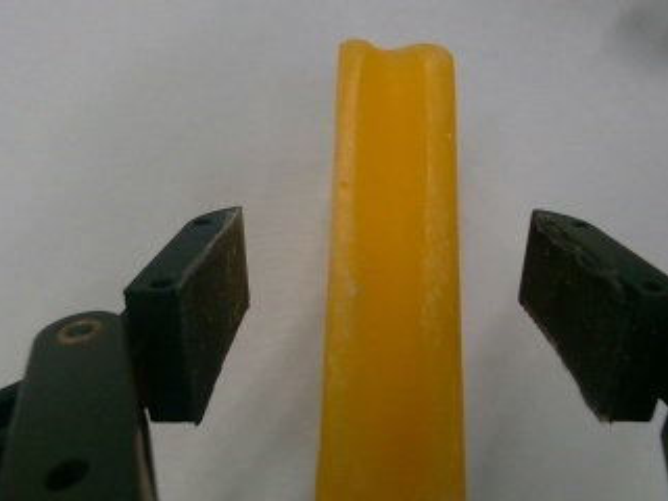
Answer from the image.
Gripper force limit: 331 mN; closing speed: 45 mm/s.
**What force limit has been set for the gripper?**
The gripper force limit is set to 331 mN.

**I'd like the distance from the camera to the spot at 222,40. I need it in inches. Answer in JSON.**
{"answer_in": 7.5}

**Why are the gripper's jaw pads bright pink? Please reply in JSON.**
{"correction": "The gripper's jaw pads are not bright pink; they are black."}

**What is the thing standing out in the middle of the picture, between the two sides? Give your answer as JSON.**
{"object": "a long yellow bar with a groove running along it"}

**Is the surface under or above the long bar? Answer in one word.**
Under

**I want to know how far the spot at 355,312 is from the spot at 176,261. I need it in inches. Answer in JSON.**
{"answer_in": 1.5}

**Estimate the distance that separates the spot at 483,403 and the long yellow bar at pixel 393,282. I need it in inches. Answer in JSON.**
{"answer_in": 3.2}

